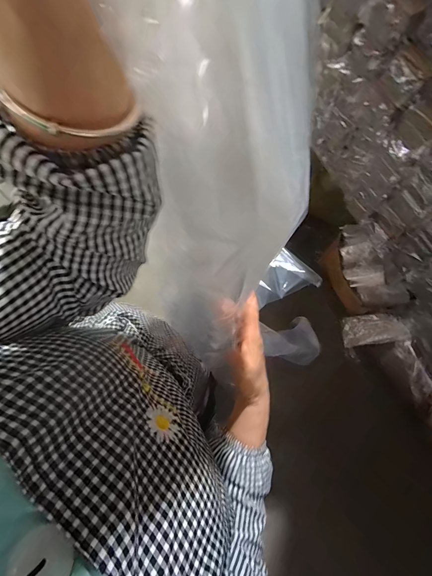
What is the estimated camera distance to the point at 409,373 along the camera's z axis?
1.139 meters

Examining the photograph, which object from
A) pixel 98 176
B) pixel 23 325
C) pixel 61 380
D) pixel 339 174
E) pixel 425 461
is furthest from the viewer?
pixel 425 461

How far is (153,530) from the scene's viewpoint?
0.598ft

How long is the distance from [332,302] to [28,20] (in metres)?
1.419

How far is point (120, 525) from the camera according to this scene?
0.529ft

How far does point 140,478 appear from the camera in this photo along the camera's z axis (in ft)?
0.645

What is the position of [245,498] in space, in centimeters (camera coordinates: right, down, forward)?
(3.7, 27.1, 36.1)

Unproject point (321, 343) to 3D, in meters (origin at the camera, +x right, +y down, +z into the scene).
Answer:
(0.581, 0.305, 1.542)

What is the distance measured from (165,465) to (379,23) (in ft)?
2.471

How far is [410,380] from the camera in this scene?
1138 mm

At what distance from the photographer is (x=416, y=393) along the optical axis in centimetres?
111.8

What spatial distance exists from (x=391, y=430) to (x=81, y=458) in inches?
58.60

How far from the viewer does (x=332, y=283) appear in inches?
53.83

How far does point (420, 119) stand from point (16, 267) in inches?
27.80

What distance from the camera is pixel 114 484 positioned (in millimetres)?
175

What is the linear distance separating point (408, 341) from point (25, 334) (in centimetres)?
133.9

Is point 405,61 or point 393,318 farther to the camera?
point 393,318

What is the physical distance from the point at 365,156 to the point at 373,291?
0.712 metres

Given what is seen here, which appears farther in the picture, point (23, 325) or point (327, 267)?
point (327, 267)

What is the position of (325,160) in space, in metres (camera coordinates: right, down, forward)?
(0.348, -0.404, 0.890)

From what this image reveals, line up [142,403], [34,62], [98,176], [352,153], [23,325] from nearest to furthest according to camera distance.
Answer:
1. [34,62]
2. [98,176]
3. [23,325]
4. [142,403]
5. [352,153]

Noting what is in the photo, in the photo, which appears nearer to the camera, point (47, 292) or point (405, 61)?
point (47, 292)

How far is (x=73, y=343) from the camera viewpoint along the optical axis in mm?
216
